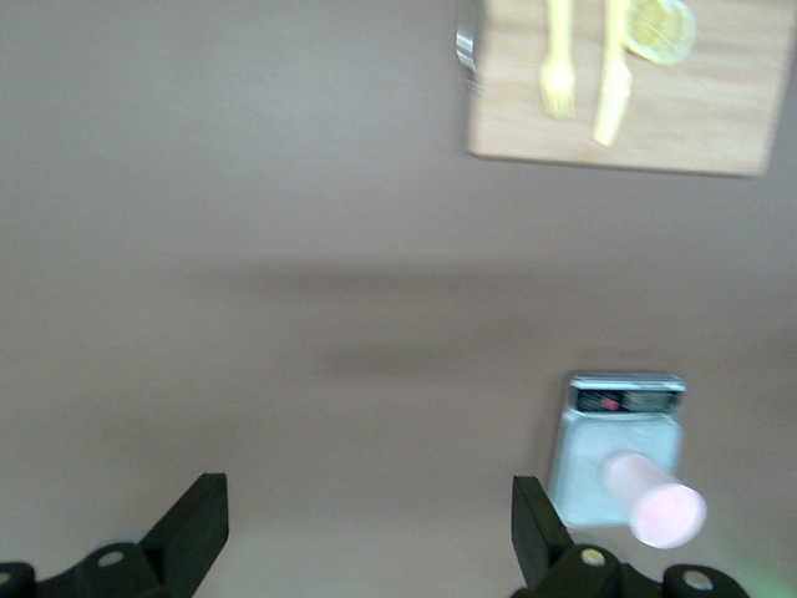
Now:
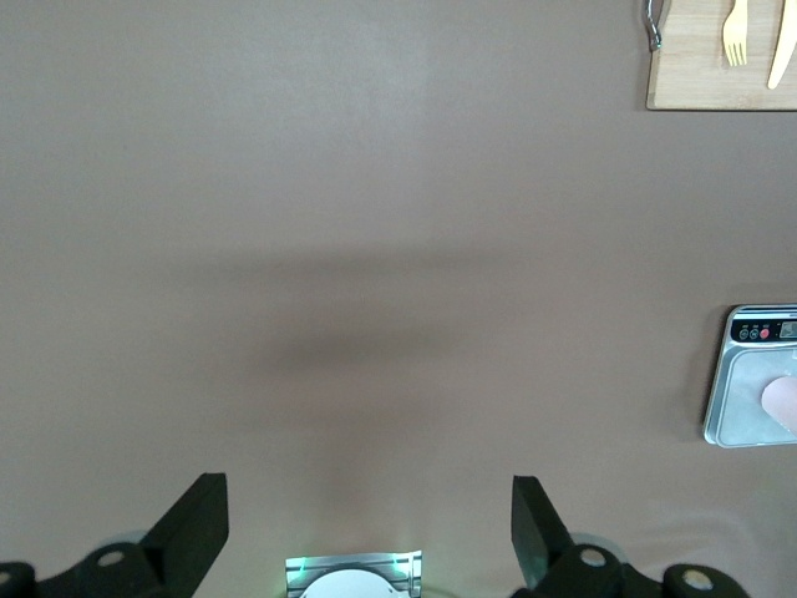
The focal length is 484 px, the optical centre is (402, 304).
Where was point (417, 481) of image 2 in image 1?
[224, 551]
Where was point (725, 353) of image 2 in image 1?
[567, 422]
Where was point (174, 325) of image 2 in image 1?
out of view
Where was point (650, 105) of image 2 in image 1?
[474, 152]
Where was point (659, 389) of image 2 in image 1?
[498, 459]
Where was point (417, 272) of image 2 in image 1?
[213, 320]
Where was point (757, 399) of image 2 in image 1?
[600, 475]
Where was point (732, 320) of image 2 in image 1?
[573, 388]
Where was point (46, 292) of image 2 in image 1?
out of view
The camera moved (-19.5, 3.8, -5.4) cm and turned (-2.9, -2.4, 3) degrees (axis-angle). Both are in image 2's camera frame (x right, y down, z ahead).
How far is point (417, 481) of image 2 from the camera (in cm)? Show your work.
In image 1: (224, 551)
Lens distortion: small
With the camera's turn undone = (224, 551) rotated by (2.9, 2.4, -3) degrees = (263, 526)
Parallax in x = 263 − 417 = -154 px
Pixels from centre = 263 − 402 = -139 px
Depth = (focal length × move right − pixels from centre × move ahead) ÷ parallax = (484 × (-19.5) − (-139) × (-5.4)) ÷ (-154) = (-9438 − 750.6) ÷ (-154) = -10188.6 ÷ (-154) = 66.2 cm
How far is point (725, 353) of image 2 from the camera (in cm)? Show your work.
In image 1: (567, 422)
Lens distortion: small
With the camera's turn undone = (567, 422) rotated by (2.9, 2.4, -3) degrees = (593, 389)
Parallax in x = 593 − 725 = -132 px
Pixels from centre = 593 − 402 = 191 px
Depth = (focal length × move right − pixels from centre × move ahead) ÷ parallax = (484 × (-19.5) − 191 × (-5.4)) ÷ (-132) = (-9438 − (-1031.4)) ÷ (-132) = -8406.6 ÷ (-132) = 63.7 cm
